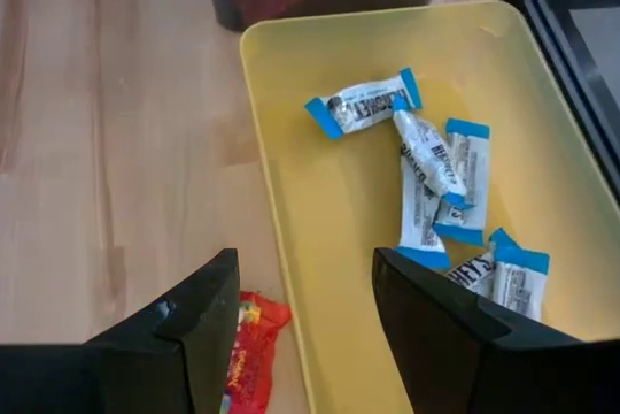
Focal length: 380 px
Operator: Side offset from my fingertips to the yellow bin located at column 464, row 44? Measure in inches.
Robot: That's 5 in right.
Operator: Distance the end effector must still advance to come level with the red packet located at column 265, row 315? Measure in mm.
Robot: 89 mm along the approach axis.
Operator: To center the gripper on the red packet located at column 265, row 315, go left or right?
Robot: The answer is left.
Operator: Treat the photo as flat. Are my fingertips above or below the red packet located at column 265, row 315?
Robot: The fingertips appear above the red packet located at column 265, row 315 in the photo.
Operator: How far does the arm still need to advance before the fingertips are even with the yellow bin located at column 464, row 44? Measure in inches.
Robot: 8 in forward.
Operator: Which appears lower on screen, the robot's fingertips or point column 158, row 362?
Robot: In the image, point column 158, row 362 appears lower than the robot's fingertips.
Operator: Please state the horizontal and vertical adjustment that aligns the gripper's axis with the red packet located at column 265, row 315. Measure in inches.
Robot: The gripper should go 1 in left and 3 in down.
